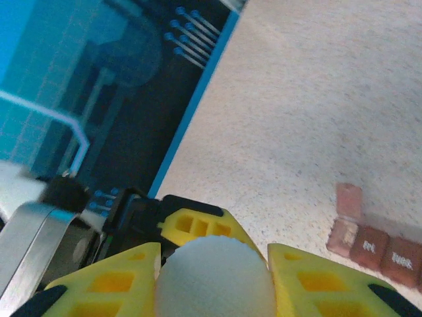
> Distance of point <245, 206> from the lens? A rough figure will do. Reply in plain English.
In this image, the depth of point <245, 206> is roughly 43 cm.
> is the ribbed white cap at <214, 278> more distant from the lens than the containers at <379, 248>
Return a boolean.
false
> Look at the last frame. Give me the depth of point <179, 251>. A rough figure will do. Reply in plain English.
The z-distance from the camera to point <179, 251> is 9 cm.
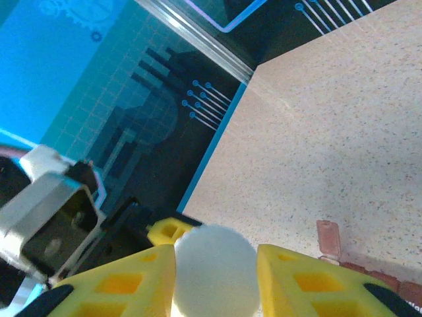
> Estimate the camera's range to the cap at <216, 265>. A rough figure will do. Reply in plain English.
The range from the camera to the cap at <216, 265> is 10 cm.
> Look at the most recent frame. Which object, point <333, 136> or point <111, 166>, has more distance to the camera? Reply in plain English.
Of point <333, 136> and point <111, 166>, the camera is farther from point <111, 166>.
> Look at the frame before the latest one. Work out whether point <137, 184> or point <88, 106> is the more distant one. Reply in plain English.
Between point <137, 184> and point <88, 106>, the object deeper in the scene is point <137, 184>.
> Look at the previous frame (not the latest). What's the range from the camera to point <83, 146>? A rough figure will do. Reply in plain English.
Measured from the camera, point <83, 146> is 65 cm away.
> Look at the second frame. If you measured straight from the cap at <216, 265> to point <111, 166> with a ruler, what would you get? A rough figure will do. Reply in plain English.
The distance of the cap at <216, 265> from point <111, 166> is about 69 cm.
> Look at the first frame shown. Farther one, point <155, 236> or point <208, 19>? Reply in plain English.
For point <155, 236> versus point <208, 19>, the deeper object is point <208, 19>.
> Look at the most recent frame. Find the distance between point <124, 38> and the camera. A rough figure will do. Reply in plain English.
Looking through the camera, point <124, 38> is about 72 cm away.
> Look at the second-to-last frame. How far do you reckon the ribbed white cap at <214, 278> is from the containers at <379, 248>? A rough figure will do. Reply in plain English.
Straight-line distance, the ribbed white cap at <214, 278> to the containers at <379, 248>: 24 cm.
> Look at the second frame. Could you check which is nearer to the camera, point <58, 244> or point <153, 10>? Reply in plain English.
In the depth comparison of point <58, 244> and point <153, 10>, the closer one is point <58, 244>.
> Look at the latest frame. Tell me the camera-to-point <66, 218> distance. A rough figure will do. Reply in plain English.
Point <66, 218> sits 13 cm from the camera.
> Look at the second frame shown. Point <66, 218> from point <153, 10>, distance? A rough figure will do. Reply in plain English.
Measured in 3D, the distance from point <66, 218> to point <153, 10> is 76 cm.
